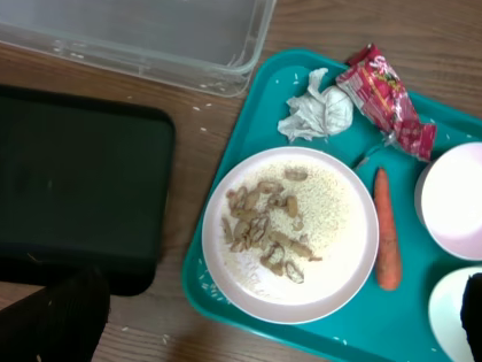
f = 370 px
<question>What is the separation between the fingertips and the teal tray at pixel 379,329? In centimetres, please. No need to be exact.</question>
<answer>approx. 38 cm</answer>
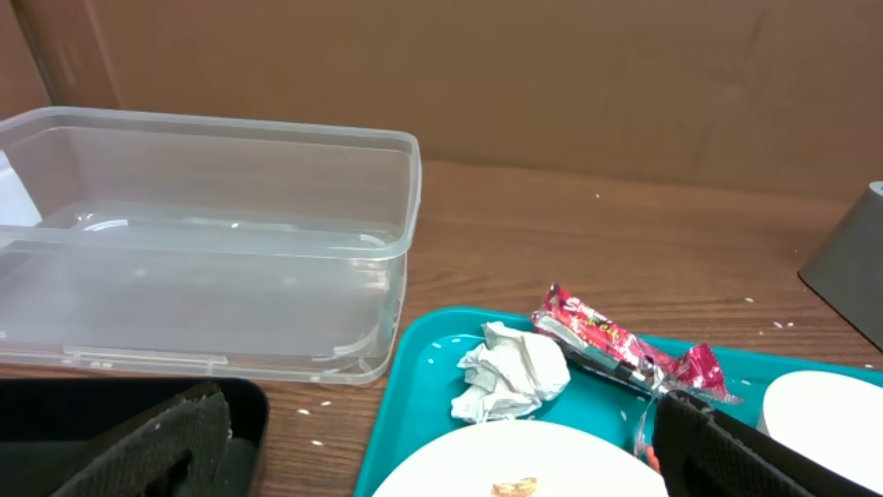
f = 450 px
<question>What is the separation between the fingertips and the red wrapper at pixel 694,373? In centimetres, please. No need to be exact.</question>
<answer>approx. 24 cm</answer>
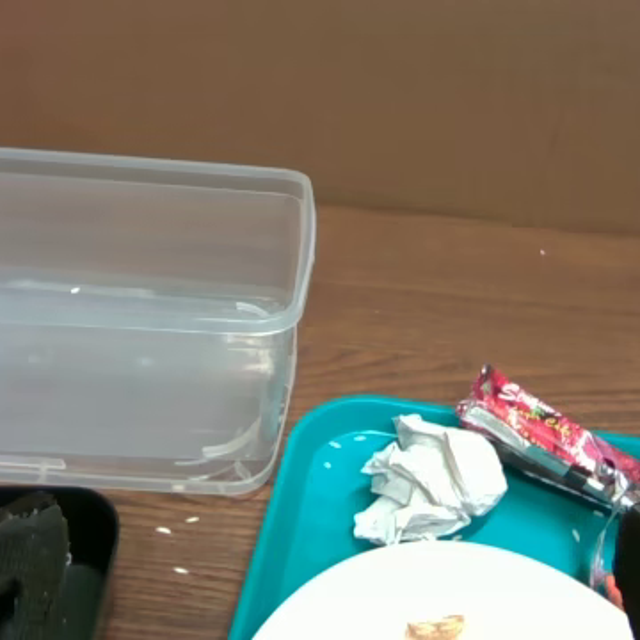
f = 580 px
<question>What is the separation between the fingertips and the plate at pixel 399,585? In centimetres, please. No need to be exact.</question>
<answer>approx. 17 cm</answer>
